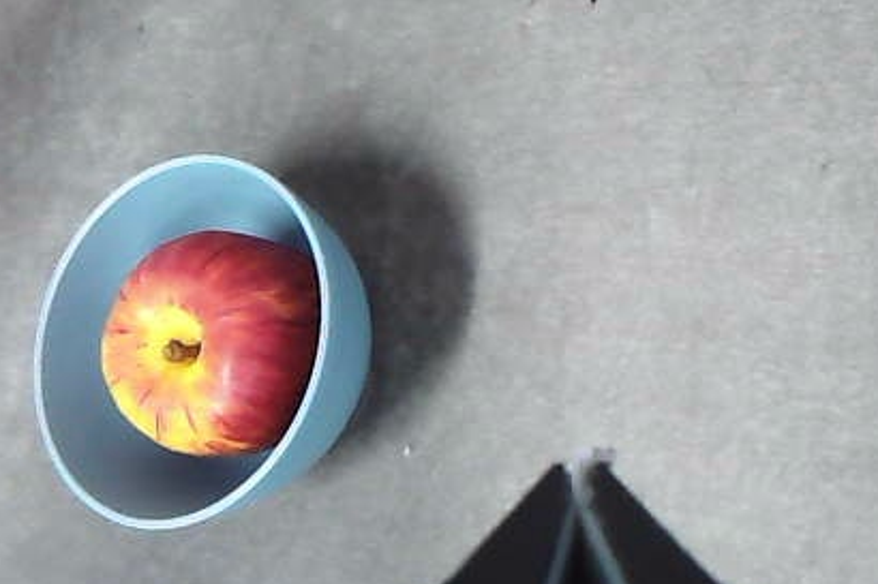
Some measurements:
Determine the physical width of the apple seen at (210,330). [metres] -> Around 0.069 metres
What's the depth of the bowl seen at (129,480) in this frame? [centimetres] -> Around 32.8 centimetres
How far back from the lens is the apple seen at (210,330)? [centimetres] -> Around 29.5 centimetres
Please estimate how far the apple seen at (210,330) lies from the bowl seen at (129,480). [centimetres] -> Around 7.3 centimetres
